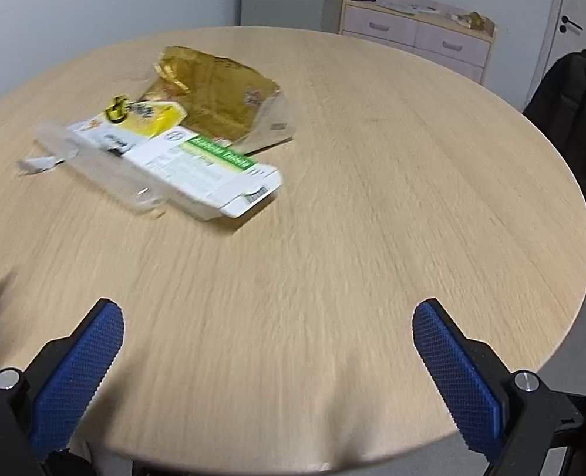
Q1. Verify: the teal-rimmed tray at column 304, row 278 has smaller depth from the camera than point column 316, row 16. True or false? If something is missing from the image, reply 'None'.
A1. None

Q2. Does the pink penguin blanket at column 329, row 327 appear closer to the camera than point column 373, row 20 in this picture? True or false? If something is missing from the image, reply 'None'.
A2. None

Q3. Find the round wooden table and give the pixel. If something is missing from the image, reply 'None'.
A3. column 321, row 291

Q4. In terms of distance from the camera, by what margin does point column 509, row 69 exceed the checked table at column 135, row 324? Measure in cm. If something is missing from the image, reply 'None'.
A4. None

